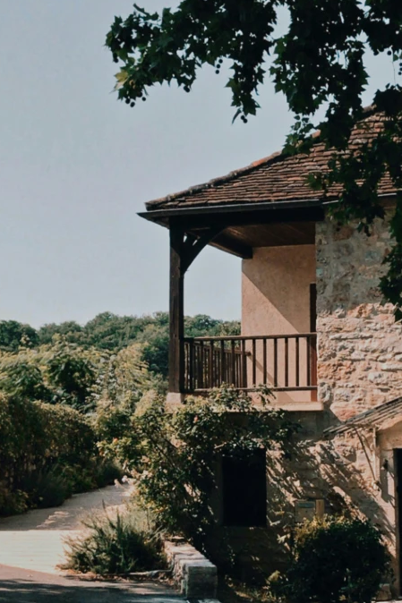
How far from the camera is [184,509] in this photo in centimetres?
1387

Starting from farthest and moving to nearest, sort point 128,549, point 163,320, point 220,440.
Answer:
point 163,320 > point 220,440 > point 128,549

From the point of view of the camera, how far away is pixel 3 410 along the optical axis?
57.3 feet

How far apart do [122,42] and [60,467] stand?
14925 millimetres

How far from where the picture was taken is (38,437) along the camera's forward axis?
19773mm

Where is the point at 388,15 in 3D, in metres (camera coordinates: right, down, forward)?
(1.87, -2.86, 9.05)

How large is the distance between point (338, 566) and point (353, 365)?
3276 millimetres

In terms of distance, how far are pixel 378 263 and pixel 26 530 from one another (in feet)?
25.3

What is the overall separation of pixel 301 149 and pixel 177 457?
6147 mm

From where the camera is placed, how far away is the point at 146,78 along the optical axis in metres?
8.83

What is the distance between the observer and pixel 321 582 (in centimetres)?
1238

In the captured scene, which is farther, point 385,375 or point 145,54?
point 385,375

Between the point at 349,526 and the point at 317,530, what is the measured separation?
0.46 meters

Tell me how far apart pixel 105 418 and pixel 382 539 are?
456 cm

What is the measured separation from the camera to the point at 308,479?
14.1 m

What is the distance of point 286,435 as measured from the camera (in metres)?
14.0

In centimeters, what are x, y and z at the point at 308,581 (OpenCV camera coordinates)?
(146, 381, 1235)

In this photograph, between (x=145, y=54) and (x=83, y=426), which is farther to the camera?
(x=83, y=426)

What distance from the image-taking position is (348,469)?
14.0 meters

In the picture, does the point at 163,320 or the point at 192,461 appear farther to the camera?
the point at 163,320

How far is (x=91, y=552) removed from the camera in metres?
12.2

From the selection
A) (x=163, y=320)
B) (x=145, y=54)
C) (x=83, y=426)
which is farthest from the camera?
(x=163, y=320)

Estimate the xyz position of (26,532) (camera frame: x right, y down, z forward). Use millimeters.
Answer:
(-3002, 3980, 15652)
